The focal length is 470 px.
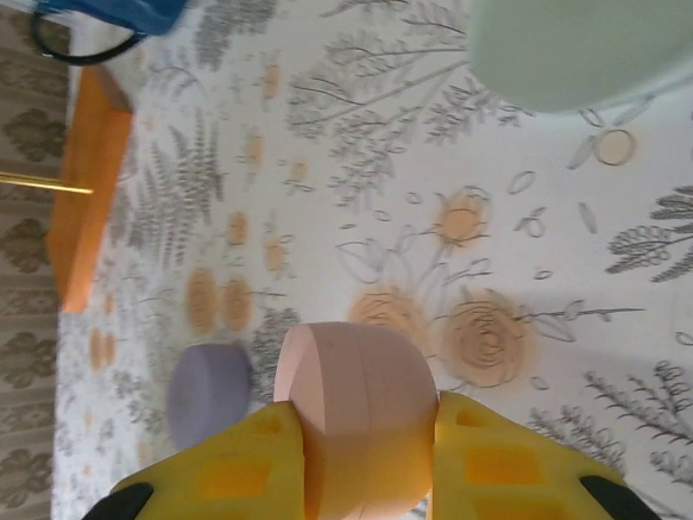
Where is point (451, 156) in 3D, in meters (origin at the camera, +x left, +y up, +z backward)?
(-0.034, 0.034, -0.151)

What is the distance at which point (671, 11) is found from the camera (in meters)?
0.086

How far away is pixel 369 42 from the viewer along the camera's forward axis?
0.181 m

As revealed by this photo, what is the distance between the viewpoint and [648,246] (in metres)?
0.109

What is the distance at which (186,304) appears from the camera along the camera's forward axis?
11.52 inches

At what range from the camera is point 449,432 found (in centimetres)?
7.7

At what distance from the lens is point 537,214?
0.423 feet

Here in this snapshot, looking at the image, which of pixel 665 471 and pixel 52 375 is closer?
pixel 665 471

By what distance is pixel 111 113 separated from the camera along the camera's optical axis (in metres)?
0.375

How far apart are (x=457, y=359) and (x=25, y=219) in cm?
62.7

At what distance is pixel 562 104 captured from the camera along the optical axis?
0.108m

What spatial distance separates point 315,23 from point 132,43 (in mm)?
185

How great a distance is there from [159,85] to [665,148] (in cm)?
33.3

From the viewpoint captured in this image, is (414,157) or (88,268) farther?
(88,268)

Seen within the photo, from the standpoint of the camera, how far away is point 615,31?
0.092 meters

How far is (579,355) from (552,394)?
0.014 m

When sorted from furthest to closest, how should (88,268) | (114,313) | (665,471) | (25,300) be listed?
(25,300), (88,268), (114,313), (665,471)

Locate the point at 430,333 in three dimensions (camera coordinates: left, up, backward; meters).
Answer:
(-0.028, -0.025, -0.155)

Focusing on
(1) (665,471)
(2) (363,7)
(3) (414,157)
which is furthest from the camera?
(2) (363,7)

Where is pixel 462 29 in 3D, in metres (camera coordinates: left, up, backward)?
(-0.038, 0.076, -0.149)

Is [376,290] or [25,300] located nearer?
[376,290]

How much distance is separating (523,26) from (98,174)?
0.386 metres
